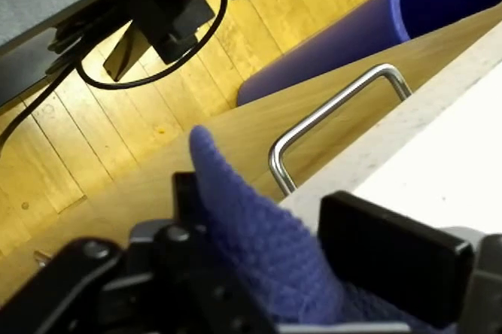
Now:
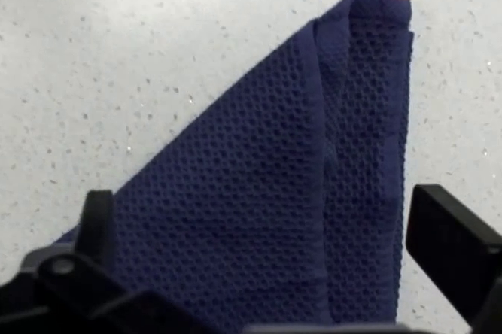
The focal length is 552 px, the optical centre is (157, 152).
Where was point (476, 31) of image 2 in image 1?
out of view
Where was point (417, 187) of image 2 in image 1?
on the gripper
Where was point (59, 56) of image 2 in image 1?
out of view
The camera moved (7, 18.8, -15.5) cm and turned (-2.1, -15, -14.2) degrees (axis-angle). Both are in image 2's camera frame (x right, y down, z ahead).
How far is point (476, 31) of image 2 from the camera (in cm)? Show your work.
Match in image 1: out of view, so can't triangulate
Depth ≈ 31.9 cm
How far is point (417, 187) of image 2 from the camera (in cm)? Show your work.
Match in image 1: it moves with the camera, so can't triangulate
Depth ≈ 15.6 cm
